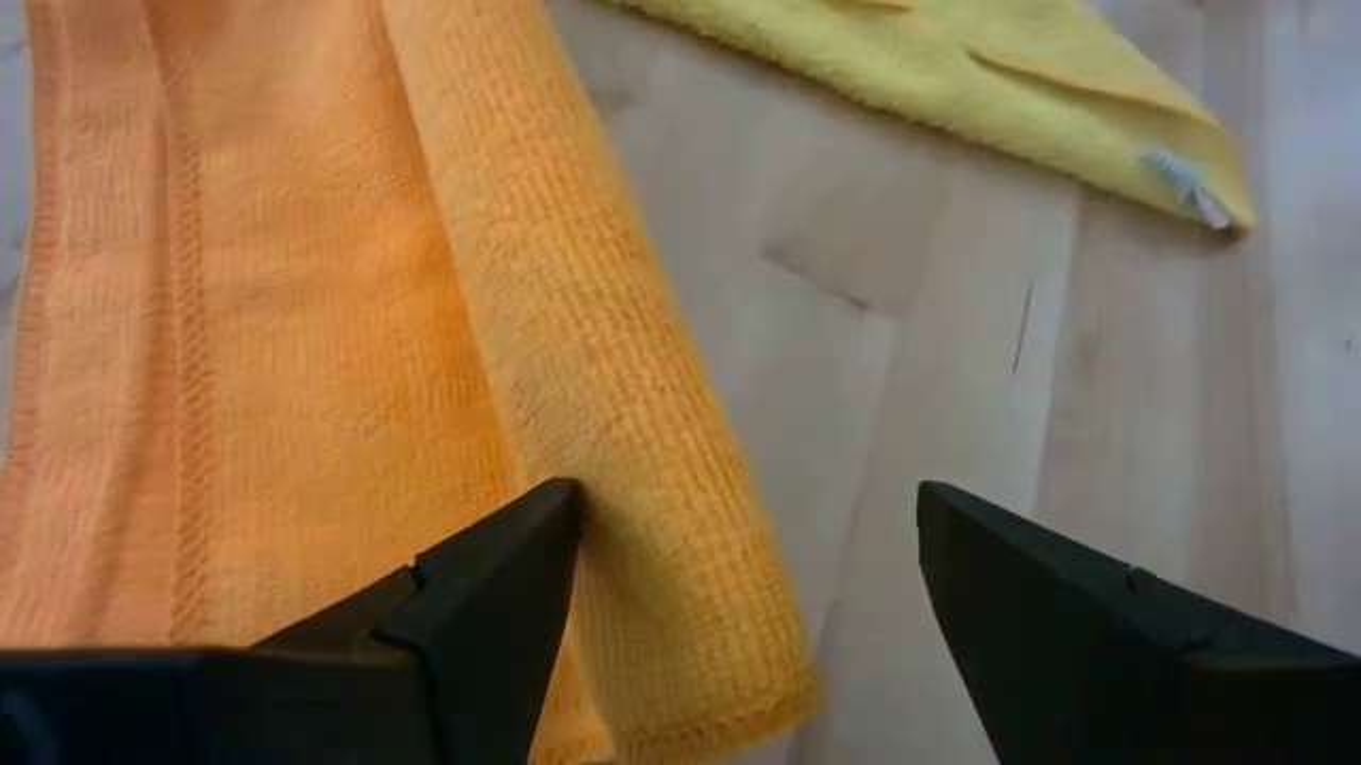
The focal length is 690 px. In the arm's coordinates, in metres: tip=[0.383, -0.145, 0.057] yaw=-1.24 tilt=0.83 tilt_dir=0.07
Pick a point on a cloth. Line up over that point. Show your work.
Cloth: at (351, 336)
Going straight down, the gripper lands at: (749, 508)
Error right in the image ≈ -0.074 m
Error up in the image ≈ 0.043 m
Image right, in the arm's axes = (cos(yaw), sin(yaw)) = (cos(-1.24), sin(-1.24)) = (0.325, -0.946)
Image up, in the arm's axes = (-sin(yaw), cos(yaw)) = (0.946, 0.325)
Move = error right · image right + error up · image up = -0.074 · (0.325, -0.946) + 0.043 · (0.946, 0.325) = (0.017, 0.084) m
New position = tip + move = (0.383, -0.145) + (0.017, 0.084) = (0.400, -0.061) m
Distance to move = √(0.017² + 0.084²) = 0.086 m
Lined up already (within 0.02 m)? 0.086 ≥ 0.02, so no
